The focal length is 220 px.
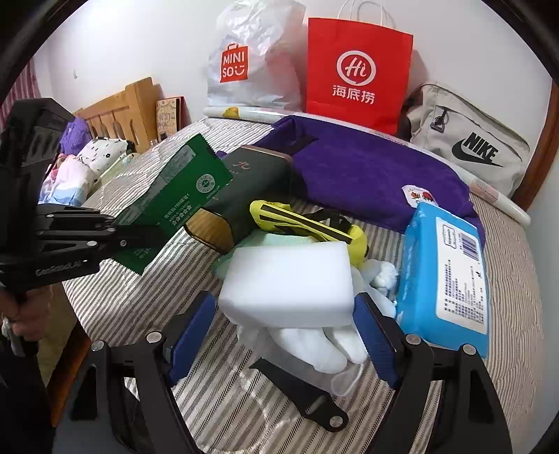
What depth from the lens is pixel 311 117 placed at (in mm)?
392

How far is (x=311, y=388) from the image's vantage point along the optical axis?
0.458 feet

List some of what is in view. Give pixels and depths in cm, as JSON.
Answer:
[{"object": "white foam block", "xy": [289, 283], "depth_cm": 12.3}, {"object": "blue tissue pack", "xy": [444, 275], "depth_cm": 13.8}, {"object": "purple towel", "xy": [367, 171], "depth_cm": 32.1}]

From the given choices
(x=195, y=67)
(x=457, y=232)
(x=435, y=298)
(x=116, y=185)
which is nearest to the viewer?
(x=435, y=298)

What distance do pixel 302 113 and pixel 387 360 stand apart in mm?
462

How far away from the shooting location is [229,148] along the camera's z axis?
37.7 cm

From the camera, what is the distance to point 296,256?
13.5 centimetres

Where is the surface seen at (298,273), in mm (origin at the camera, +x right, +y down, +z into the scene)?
(9, 21, 127)

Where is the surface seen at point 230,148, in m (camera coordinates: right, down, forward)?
(-0.102, -0.169, 0.375)

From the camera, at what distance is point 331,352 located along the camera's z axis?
0.130 meters

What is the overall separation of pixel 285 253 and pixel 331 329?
66 millimetres

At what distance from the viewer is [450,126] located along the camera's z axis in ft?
0.996

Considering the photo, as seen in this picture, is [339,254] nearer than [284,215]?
Yes

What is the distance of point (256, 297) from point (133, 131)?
1.153 meters

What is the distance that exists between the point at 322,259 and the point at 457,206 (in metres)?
0.253

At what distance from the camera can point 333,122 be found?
0.381 meters

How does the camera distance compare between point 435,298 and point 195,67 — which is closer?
point 435,298

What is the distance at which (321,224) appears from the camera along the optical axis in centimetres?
16.7
